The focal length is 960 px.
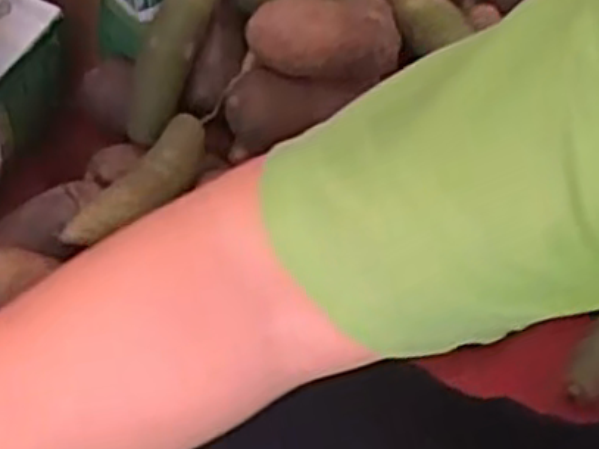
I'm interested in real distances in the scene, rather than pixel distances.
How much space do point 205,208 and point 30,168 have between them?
0.689m

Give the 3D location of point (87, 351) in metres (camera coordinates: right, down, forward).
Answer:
(-0.073, 0.044, 0.322)

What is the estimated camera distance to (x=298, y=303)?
339 millimetres

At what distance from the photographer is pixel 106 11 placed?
104.4 cm

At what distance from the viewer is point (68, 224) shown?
2.948 feet

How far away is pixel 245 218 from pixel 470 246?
0.280 ft

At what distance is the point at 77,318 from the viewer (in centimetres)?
32.4

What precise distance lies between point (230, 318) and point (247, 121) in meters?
0.691

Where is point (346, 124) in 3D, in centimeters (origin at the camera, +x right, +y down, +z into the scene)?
(1.5, -3.3, 32.7)

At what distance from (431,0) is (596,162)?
89.5 cm

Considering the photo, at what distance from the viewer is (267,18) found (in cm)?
96.7

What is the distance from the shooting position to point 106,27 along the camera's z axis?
1.070m

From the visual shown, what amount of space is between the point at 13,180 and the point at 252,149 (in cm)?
25.6

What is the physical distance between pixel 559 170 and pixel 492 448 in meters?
0.224

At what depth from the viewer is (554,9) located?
0.282 metres

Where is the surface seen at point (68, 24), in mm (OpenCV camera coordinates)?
(-254, -218, 1049)

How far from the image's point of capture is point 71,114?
1014 mm

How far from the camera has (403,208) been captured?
11.45 inches
